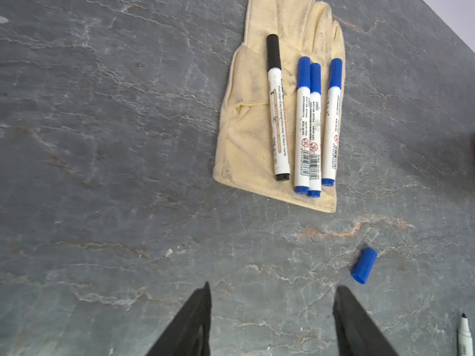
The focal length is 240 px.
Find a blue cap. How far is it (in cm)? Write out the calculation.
Pixel: (361, 273)
Edges: (357, 281), (373, 249)
Size in the image = √((373 − 357)² + (281 − 249)²) = 36 px
True size ≈ 3.7 cm
Distance from the camera = focal length × true size ÷ size in the image = 240 × 3.7 ÷ 36 = 24.7 cm
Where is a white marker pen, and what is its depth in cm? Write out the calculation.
Pixel: (279, 143)
Edges: (270, 34), (283, 180)
Size in the image = √((283 − 270)² + (180 − 34)²) = 147 px
True size ≈ 13.7 cm
Distance from the camera = focal length × true size ÷ size in the image = 240 × 13.7 ÷ 147 = 22.4 cm
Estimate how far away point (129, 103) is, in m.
0.187
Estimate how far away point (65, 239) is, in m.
0.154
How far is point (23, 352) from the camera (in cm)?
13.7
